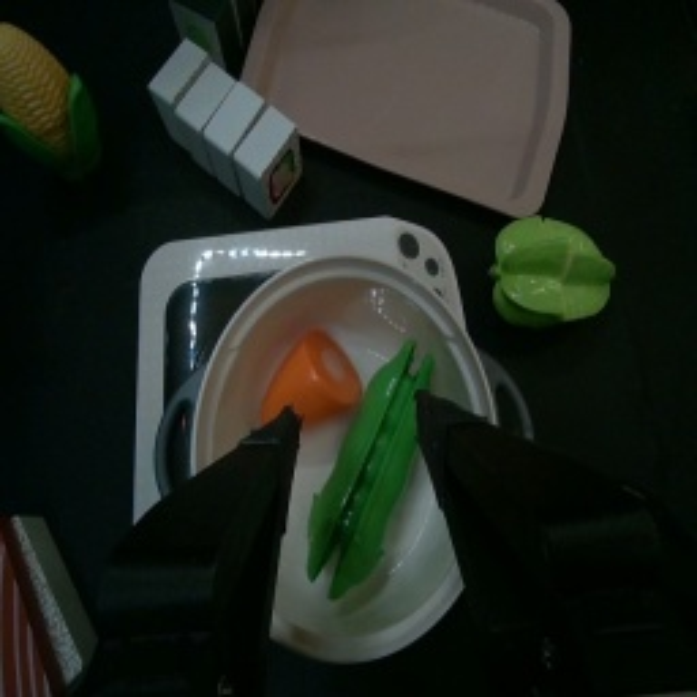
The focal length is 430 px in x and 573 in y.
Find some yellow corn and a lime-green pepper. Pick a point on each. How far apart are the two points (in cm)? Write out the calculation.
Yellow corn: pixel (39, 99), depth ≈ 23.0 cm
Lime-green pepper: pixel (554, 268), depth ≈ 23.2 cm
Offset across the image ≈ 28.9 cm
Depth offset = 23.2 - 23.0 = 0.2 cm
Straight-line distance = √(offset across the image² + depth offset²) = √(28.9² + 0.2²) = 28.9 cm
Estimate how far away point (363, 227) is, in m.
0.245
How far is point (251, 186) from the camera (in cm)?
25.7
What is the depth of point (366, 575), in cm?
17.8
